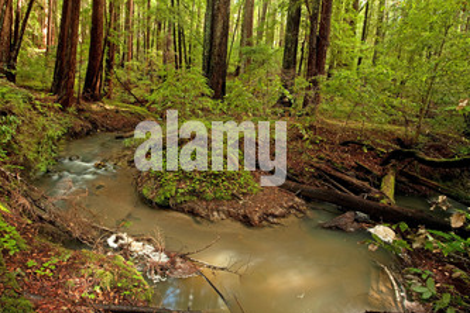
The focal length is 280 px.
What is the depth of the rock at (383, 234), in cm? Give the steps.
Edges: (368, 228), (392, 242)
Actual span ≈ 33.4 cm
Apparent span = √((392 − 368)² + (242 − 228)²) = 28 px
Depth = focal length × actual span / apparent span = 280 × 33.4 / 28 = 334.0 cm
